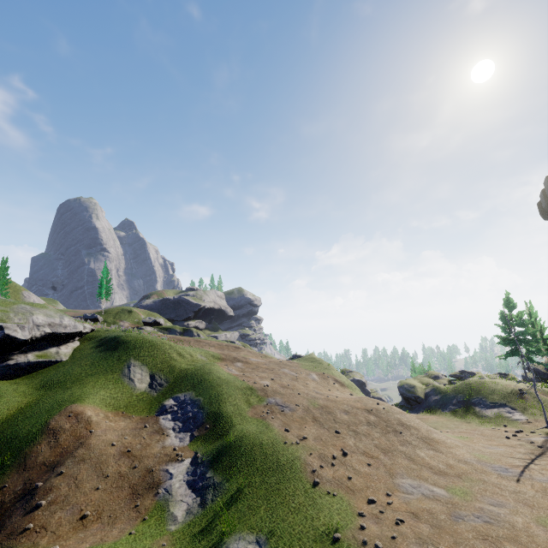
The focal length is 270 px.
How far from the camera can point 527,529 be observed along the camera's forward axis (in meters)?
9.32

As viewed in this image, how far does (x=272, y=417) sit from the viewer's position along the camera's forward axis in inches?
700

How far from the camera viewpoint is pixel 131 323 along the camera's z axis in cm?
5209

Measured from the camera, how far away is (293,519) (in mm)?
10617

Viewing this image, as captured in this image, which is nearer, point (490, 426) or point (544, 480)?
point (544, 480)

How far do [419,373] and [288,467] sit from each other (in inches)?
2564

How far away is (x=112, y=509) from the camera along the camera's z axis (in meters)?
12.5

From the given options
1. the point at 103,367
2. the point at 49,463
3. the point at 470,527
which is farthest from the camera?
the point at 103,367

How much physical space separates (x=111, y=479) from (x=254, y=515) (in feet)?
26.5

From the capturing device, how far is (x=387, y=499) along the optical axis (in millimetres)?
11430

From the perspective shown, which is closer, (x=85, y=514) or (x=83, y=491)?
(x=85, y=514)

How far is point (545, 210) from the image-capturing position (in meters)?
23.7

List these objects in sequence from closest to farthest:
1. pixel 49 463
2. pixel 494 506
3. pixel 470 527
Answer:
1. pixel 470 527
2. pixel 494 506
3. pixel 49 463

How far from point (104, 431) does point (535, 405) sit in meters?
32.9

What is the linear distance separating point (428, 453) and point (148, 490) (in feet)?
48.2

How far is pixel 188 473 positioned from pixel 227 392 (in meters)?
6.97

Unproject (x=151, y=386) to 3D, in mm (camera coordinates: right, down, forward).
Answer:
(-10440, 9567, 23281)

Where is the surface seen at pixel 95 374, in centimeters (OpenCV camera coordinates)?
(-1498, 844, 2298)

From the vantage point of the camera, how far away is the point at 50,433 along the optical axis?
53.6 feet

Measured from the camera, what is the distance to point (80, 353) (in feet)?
87.7

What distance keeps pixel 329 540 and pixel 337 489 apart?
2.66 m

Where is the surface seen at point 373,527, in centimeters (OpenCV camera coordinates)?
(359, 911, 987)

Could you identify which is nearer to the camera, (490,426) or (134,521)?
(134,521)
